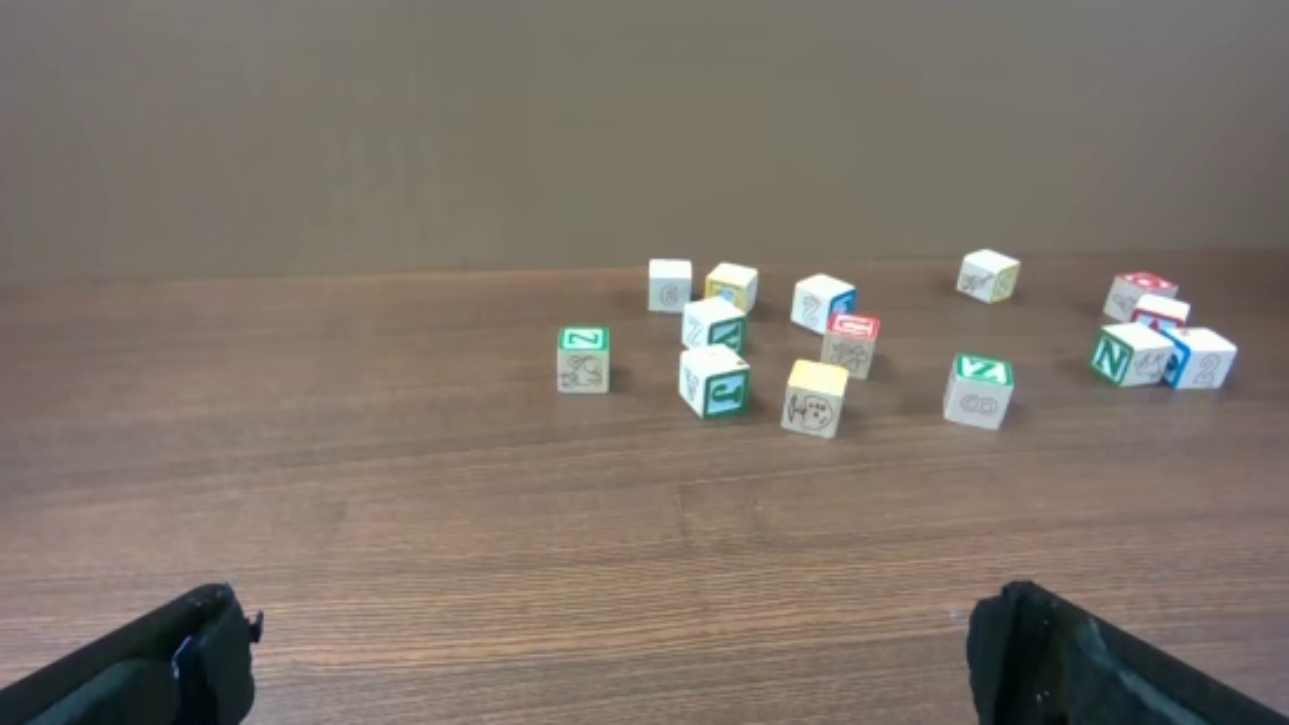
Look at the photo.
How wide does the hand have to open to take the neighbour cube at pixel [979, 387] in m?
0.033 meters
